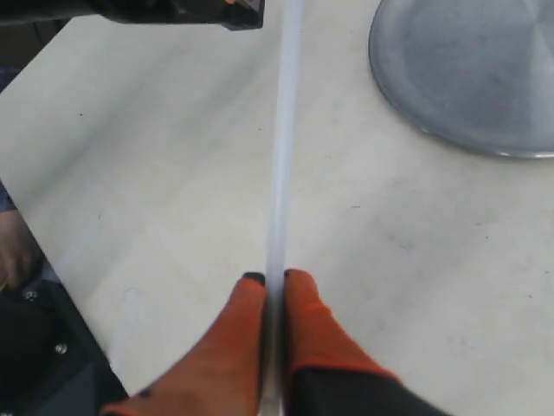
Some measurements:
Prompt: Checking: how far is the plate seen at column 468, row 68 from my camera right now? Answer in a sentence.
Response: The range from the camera to the plate seen at column 468, row 68 is 34.8cm.

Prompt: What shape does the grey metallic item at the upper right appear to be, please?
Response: It appears to be round and flat, though part of it is out of view.

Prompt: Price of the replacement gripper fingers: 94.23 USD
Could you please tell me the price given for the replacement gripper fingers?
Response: 94.23 USD

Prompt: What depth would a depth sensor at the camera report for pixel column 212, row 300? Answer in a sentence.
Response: From the viewpoint of this photo, pixel column 212, row 300 is 34.9cm away.

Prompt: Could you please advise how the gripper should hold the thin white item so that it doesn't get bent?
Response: Gently, with a light, steady grip.

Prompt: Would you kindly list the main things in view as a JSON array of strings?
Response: ["thin white stick", "grey round plate", "pale tabletop", "orange and black gripper fingers", "black object at the top edge", "part of a person's hand"]

